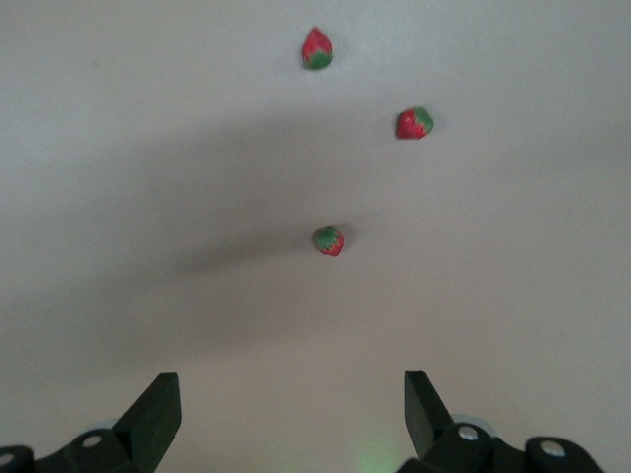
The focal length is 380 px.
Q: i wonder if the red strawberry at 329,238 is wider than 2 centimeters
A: yep
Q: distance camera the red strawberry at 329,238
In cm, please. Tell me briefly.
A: The estimated depth of the red strawberry at 329,238 from the camera is 43.0 centimeters.
